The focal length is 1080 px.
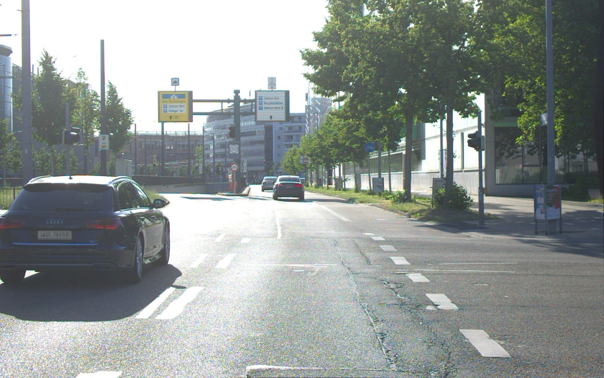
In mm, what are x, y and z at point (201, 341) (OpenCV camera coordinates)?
(-888, 1398, 9723)

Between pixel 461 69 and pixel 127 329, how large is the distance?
26.4 m

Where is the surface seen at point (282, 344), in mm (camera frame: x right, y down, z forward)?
(-157, 1397, 9556)

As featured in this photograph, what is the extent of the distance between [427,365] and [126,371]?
2373 millimetres

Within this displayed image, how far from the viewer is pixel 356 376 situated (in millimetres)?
8197

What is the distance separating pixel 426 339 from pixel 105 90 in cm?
5064

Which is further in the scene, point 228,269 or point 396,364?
point 228,269

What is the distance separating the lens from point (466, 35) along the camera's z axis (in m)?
39.2

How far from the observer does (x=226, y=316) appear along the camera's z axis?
37.0 feet

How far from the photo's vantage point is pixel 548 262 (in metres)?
18.2

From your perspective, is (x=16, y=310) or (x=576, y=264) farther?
(x=576, y=264)

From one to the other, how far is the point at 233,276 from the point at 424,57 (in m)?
24.8

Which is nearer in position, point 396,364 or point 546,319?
point 396,364

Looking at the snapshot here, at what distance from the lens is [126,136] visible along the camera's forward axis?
68444mm

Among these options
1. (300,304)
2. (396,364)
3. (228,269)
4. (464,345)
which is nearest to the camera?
(396,364)

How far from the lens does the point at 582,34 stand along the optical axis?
45.3 meters

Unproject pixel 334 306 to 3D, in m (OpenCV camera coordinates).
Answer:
(0.39, 1.36, 12.13)

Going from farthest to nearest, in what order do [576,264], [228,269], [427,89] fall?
[427,89], [576,264], [228,269]

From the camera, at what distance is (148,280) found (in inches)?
591

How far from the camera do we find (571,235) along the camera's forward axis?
26320 mm

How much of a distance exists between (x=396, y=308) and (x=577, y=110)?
142 feet

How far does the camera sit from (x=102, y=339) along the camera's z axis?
32.0 ft

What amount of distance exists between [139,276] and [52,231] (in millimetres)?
1462
